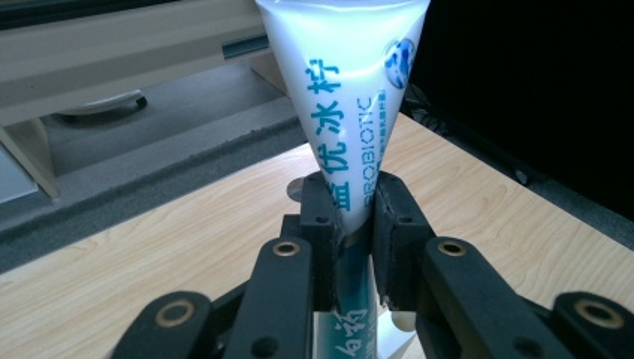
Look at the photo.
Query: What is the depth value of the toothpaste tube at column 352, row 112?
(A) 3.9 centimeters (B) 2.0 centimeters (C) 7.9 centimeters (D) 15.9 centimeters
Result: C
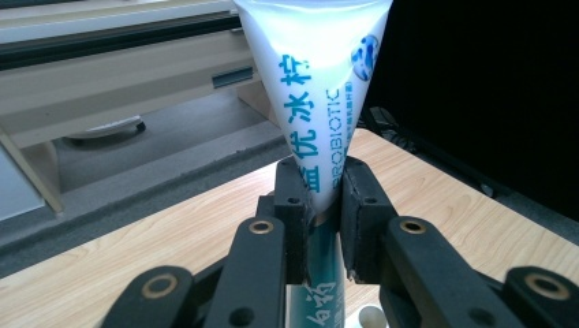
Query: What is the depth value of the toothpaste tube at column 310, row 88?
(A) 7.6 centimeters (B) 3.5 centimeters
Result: A
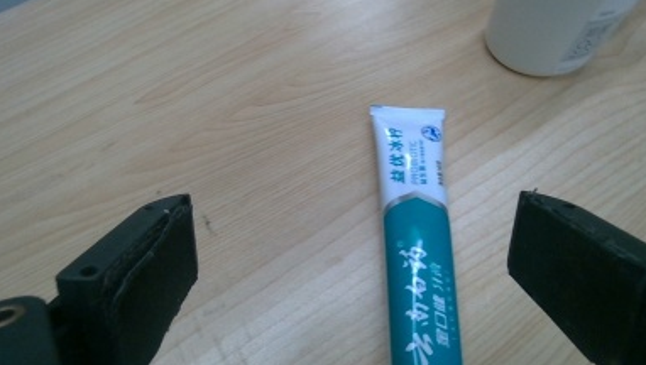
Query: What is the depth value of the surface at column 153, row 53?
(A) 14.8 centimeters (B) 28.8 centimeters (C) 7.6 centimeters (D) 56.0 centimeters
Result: B
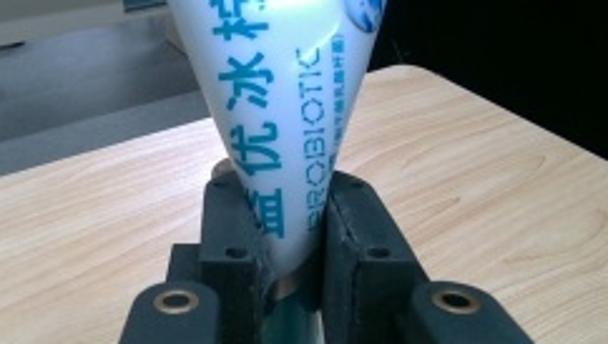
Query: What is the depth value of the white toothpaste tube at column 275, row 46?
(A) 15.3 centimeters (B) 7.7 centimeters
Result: B
